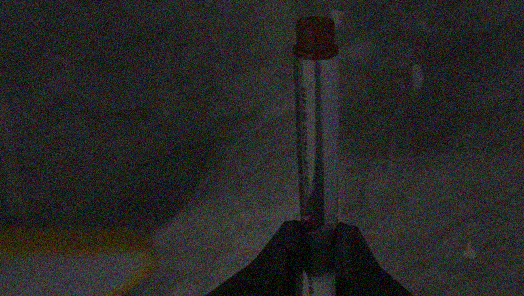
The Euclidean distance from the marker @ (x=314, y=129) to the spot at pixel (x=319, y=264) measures 1.6 inches.
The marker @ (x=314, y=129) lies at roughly 5.1 inches from the camera.
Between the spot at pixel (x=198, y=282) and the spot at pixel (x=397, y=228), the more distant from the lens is the spot at pixel (x=198, y=282).
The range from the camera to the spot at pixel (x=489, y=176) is 6.4 inches.
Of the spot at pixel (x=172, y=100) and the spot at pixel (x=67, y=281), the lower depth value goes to the spot at pixel (x=67, y=281).
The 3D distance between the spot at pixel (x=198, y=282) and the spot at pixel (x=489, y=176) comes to 4.9 inches.
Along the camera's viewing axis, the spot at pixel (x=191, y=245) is 8.2 inches out.
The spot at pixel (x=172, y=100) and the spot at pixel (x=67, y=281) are 2.7 inches apart.
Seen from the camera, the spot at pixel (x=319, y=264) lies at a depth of 5.7 inches.
